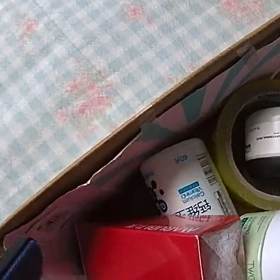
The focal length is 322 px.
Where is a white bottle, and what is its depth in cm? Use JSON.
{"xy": [184, 190], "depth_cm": 20.2}
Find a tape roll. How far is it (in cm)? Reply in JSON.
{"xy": [275, 143], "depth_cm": 20.7}
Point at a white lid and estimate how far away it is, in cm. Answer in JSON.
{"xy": [277, 263], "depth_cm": 16.3}
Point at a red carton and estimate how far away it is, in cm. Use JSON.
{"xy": [163, 263], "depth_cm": 15.7}
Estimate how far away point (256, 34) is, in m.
0.17
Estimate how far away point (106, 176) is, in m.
0.18
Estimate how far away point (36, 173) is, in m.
0.25
